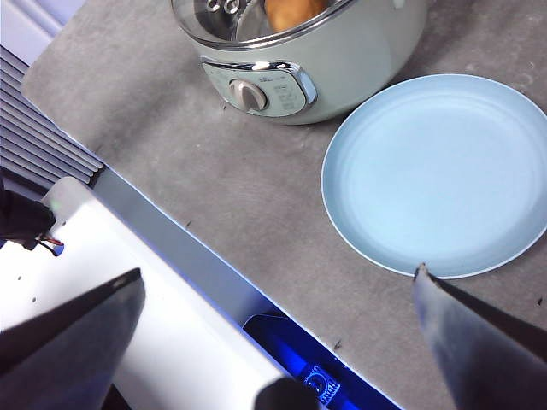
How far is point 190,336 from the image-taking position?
395mm

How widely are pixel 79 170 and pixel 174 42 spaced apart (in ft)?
4.193

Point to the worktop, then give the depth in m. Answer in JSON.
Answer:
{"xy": [214, 205], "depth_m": 0.450}

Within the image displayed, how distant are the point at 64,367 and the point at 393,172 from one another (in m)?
0.336

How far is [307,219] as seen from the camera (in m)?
0.397

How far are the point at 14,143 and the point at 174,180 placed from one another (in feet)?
4.175

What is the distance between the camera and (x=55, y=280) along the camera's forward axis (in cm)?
49.3

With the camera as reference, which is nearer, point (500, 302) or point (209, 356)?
point (500, 302)

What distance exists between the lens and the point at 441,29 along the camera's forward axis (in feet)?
1.398

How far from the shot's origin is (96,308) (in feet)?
0.323

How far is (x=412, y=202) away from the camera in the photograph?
1.172 feet

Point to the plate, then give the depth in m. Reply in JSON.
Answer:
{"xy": [436, 176], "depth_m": 0.359}

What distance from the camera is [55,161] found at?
61.98 inches

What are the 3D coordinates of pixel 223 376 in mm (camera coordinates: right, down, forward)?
(-54, 164, 366)

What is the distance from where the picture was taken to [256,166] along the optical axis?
0.448m

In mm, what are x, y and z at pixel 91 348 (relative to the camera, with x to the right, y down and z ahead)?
(-48, 37, 98)

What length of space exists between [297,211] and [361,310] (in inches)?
4.75

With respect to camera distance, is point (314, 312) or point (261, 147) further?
point (261, 147)

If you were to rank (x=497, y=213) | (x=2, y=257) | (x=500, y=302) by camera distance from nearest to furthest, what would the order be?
(x=500, y=302) < (x=497, y=213) < (x=2, y=257)
